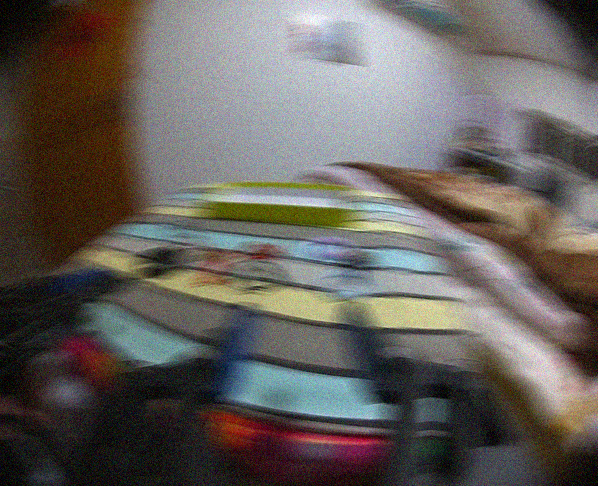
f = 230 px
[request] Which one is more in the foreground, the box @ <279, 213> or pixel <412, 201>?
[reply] box @ <279, 213>
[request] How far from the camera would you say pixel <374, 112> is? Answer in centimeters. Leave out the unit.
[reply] 145
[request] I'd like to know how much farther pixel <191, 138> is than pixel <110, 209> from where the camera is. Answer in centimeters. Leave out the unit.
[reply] 26
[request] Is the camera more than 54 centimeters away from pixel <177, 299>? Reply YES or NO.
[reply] NO
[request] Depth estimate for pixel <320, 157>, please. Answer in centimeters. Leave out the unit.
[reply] 151
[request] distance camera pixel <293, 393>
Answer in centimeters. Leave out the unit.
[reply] 14
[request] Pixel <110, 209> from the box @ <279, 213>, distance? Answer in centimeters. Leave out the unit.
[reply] 112
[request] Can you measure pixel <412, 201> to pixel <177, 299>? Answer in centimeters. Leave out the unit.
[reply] 71
